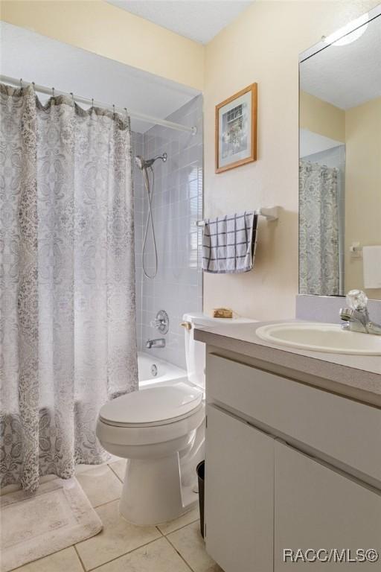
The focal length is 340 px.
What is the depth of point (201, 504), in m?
1.341
